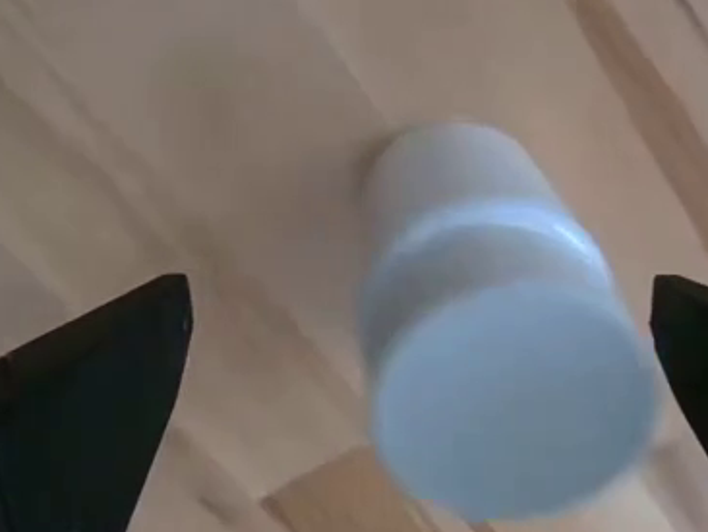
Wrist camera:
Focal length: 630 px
the whitish bottle camera range: 7.2 centimetres.
